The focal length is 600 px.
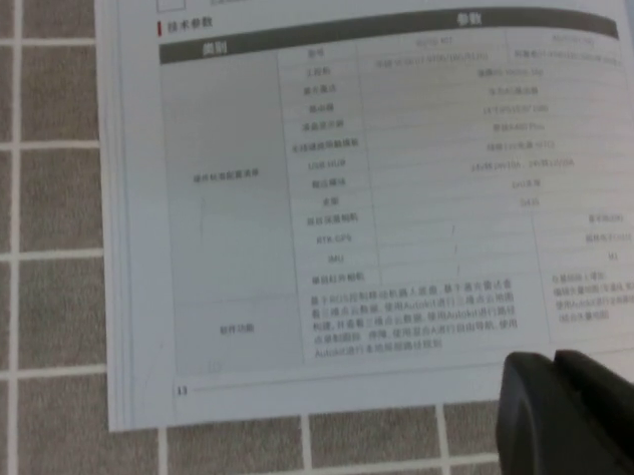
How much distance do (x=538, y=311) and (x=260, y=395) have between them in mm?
109

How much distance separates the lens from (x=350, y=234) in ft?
0.773

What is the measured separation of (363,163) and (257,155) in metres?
0.043

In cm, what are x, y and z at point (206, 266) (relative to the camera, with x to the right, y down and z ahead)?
(-4.3, 1.1, 23.2)

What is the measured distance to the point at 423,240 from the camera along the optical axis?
0.772 ft

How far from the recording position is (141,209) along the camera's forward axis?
23.6 cm

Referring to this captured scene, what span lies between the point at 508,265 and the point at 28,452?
18.7 cm

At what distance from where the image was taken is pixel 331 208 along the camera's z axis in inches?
9.36

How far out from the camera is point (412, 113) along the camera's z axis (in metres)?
0.247

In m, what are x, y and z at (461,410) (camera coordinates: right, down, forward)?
(0.055, 0.065, 0.229)

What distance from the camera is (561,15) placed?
26.2 centimetres

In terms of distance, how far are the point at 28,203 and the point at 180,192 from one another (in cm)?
5.7

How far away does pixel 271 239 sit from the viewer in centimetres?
23.5

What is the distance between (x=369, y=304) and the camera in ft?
0.754

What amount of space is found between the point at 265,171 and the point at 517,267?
10.5cm

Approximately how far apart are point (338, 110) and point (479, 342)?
0.106 meters

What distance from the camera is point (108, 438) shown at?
0.216 metres

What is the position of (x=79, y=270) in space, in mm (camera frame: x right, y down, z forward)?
(-89, 12, 229)
